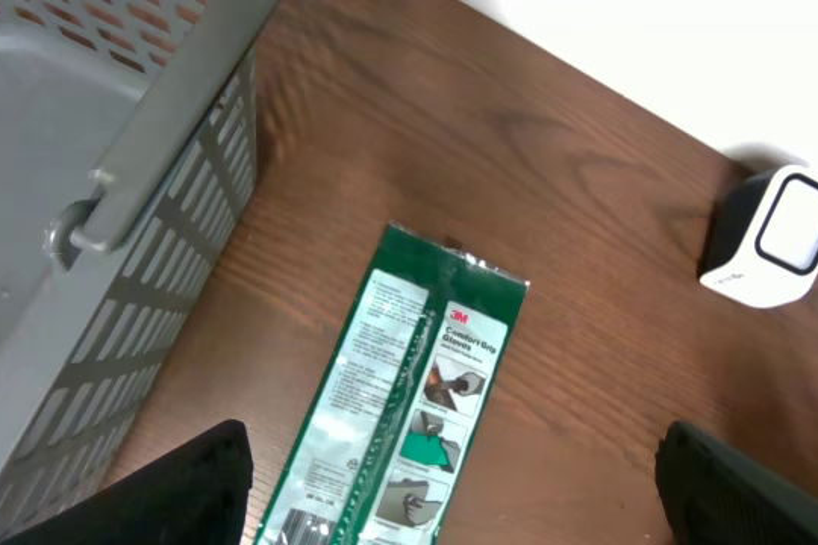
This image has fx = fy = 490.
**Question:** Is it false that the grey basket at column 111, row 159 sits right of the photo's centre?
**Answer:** Yes

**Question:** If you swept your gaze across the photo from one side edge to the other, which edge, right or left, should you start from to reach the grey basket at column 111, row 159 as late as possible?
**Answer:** Right

